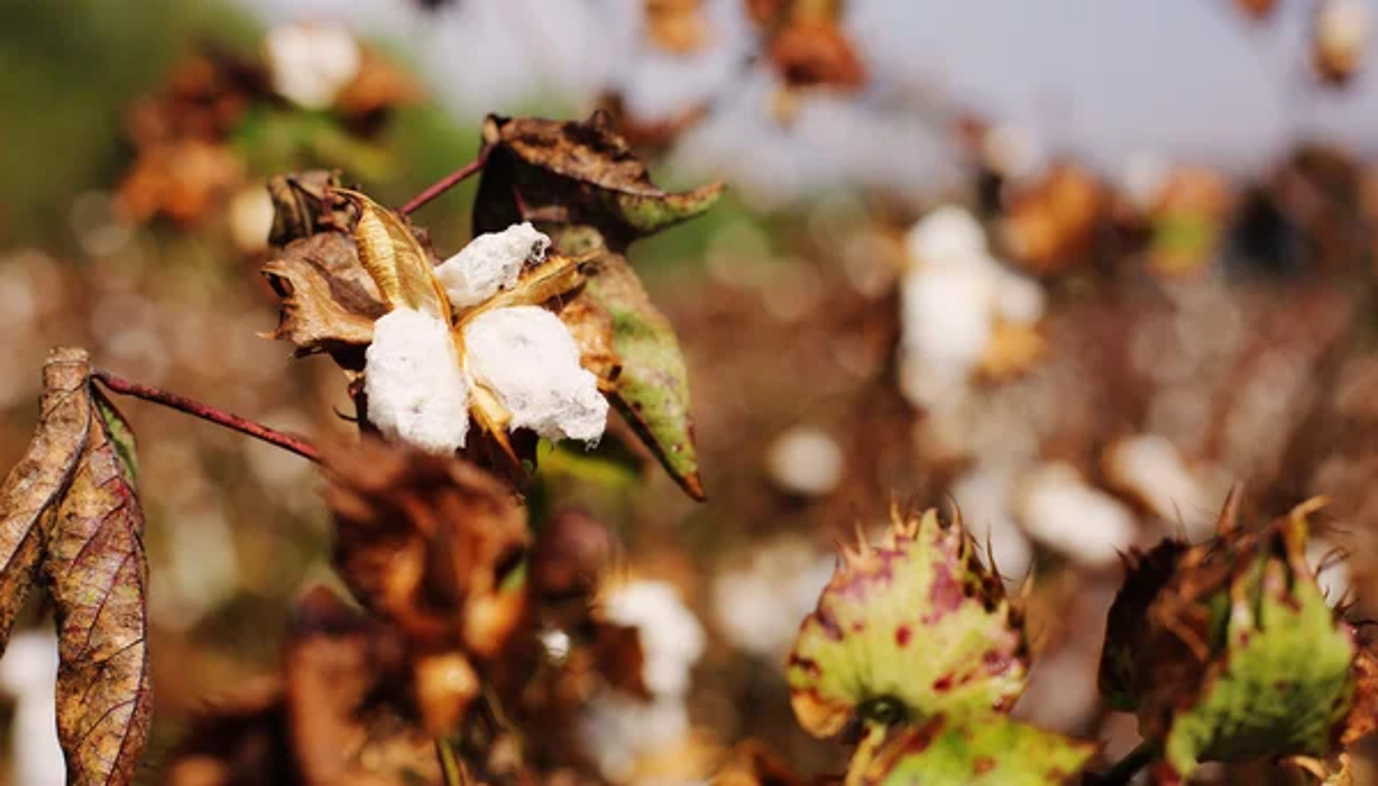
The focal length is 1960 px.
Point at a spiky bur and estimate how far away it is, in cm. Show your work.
Location: (1234, 649)
Endpoints: (1117, 598), (1363, 706)
Size in the image = √((1363 - 1117)² + (706 - 598)²) = 269 px
True size ≈ 4.5 cm
Depth = focal length × true size / size in the image = 1960 × 4.5 / 269 = 32.8 cm
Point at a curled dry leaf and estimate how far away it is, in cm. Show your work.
Location: (602, 228)
Endpoints: (529, 118), (699, 495)
Size in the image = √((699 - 529)² + (495 - 118)²) = 414 px
True size ≈ 8.7 cm
Depth = focal length × true size / size in the image = 1960 × 8.7 / 414 = 41.2 cm
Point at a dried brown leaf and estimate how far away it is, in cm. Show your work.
Location: (430, 548)
Endpoints: (343, 451), (511, 642)
Size in the image = √((511 - 343)² + (642 - 451)²) = 254 px
True size ≈ 4.2 cm
Depth = focal length × true size / size in the image = 1960 × 4.2 / 254 = 32.4 cm
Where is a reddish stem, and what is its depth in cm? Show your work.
Location: (210, 414)
Endpoints: (93, 373), (320, 453)
Size in the image = √((320 - 93)² + (453 - 373)²) = 241 px
True size ≈ 4.3 cm
Depth = focal length × true size / size in the image = 1960 × 4.3 / 241 = 35.0 cm
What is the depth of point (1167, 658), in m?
0.338
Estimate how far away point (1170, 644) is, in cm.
33.8
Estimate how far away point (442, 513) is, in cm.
32.2
